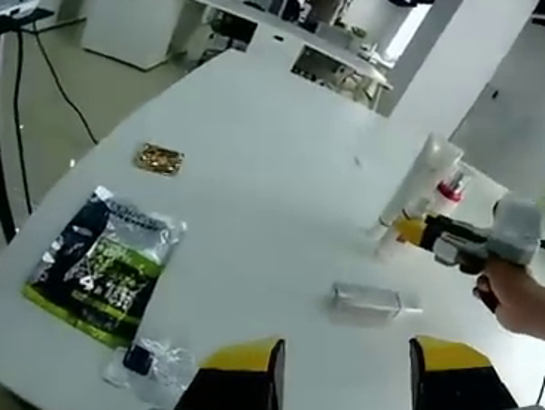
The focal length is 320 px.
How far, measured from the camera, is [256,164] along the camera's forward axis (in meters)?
0.502

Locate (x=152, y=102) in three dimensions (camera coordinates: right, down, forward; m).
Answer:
(-0.226, -0.180, 0.526)

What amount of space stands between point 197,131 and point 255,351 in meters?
0.461

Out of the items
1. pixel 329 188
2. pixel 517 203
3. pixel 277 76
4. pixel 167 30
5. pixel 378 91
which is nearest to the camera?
pixel 517 203

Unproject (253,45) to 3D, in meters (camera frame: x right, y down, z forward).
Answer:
(-0.187, -1.174, 2.142)

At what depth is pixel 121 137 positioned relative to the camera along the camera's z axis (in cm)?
41.3

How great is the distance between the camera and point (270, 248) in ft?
1.207

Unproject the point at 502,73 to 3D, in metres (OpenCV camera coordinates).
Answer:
(2.576, -1.546, 2.680)

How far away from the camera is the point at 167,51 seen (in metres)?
2.514

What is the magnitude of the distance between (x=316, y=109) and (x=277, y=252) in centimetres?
59.9

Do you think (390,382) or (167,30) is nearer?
(390,382)

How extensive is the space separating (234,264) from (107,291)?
0.138 meters

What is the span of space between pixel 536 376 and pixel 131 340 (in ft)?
1.823

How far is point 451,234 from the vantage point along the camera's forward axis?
1.195 ft

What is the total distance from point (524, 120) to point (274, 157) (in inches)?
123.57

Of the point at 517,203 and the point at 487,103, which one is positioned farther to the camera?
the point at 487,103

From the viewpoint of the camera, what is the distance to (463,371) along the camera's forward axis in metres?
0.071

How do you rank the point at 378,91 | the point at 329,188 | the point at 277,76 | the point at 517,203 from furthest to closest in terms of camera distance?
the point at 378,91
the point at 277,76
the point at 329,188
the point at 517,203

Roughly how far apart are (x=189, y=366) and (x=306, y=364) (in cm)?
10.5

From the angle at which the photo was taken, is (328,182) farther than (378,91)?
No

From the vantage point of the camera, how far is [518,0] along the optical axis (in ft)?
5.631

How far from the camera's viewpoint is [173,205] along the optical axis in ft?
1.179

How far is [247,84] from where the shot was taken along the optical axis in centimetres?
79.9
